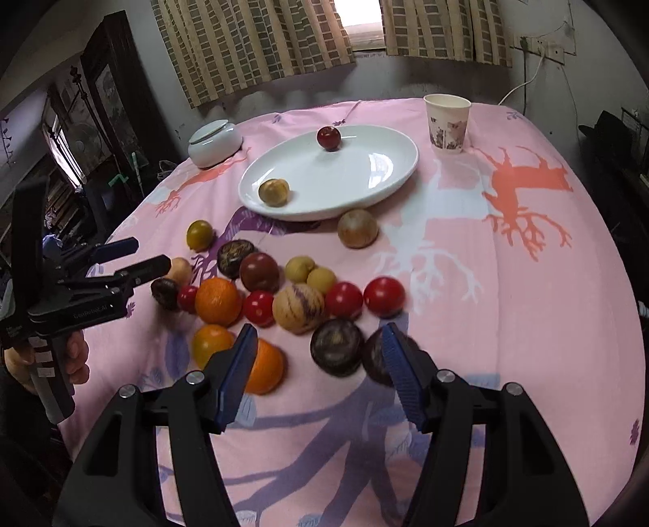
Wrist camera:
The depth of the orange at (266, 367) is 6.4 inches.
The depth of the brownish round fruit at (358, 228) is 9.2 inches.
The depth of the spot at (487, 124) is 13.7 inches.
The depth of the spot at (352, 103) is 20.7 inches.
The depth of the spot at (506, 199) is 8.8 inches.
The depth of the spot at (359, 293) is 7.5 inches.
